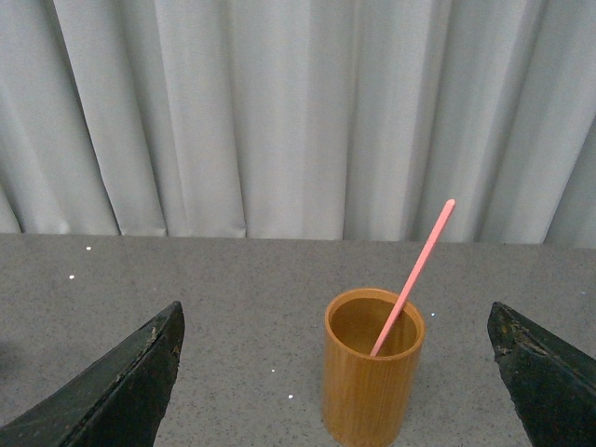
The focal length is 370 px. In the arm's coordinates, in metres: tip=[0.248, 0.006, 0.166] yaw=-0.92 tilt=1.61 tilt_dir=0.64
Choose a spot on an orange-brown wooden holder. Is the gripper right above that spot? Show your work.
Orange-brown wooden holder: pixel (367, 388)
Going straight down, the gripper lands: below the image
Gap right in the image ≈ 0.042 m
Gap up in the image ≈ 0.124 m
Image right, in the arm's axes = (cos(yaw), sin(yaw)) = (cos(-0.92), sin(-0.92)) = (0.606, -0.796)
Image up, in the arm's axes = (-sin(yaw), cos(yaw)) = (0.796, 0.606)
Move = gap right · image right + gap up · image up = 0.042 · (0.606, -0.796) + 0.124 · (0.796, 0.606) = (0.124, 0.042) m
Target = tip + move = (0.248, 0.006) + (0.124, 0.042) = (0.372, 0.048) m
Distance to move = √(0.124² + 0.042²) = 0.131 m
Lined up (within 0.02 m)? 0.131 ≥ 0.02, so no
